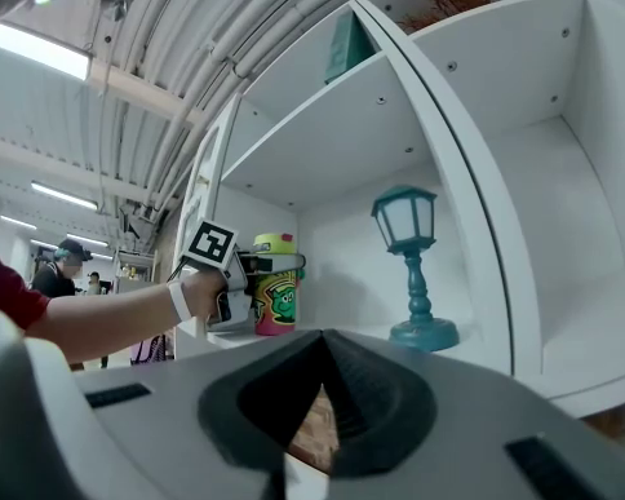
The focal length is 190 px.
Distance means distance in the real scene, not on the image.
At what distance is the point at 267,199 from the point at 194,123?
1.490m

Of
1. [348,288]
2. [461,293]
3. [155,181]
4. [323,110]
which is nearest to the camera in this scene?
[323,110]

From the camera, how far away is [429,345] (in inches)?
6.31

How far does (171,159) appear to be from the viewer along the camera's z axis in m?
2.003

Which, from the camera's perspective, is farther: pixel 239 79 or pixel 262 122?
pixel 239 79

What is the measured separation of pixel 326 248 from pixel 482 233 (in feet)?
1.279

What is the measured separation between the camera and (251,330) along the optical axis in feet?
1.170

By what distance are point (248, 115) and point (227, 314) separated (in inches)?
21.07

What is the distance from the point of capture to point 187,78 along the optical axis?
1095 mm

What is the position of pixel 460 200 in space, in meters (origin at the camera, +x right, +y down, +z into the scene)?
(0.093, -0.030, 0.102)

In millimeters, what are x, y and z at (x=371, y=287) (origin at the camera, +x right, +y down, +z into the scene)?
(118, 77, 384)

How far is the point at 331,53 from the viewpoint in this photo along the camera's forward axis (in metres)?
0.214

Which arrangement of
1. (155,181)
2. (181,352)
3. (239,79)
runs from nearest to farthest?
(181,352) < (239,79) < (155,181)

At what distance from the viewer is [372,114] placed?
0.782 feet

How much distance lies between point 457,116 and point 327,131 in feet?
0.689

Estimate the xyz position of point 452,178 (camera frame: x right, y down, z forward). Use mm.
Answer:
(93, -45, 106)

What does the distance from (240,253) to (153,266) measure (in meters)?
3.407

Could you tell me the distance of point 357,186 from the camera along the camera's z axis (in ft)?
1.412

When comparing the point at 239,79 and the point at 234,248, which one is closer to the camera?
the point at 234,248

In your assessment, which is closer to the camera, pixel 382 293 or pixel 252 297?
pixel 252 297

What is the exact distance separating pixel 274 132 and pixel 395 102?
0.615 feet

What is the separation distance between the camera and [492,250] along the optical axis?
8.6 cm

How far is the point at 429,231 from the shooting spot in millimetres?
190
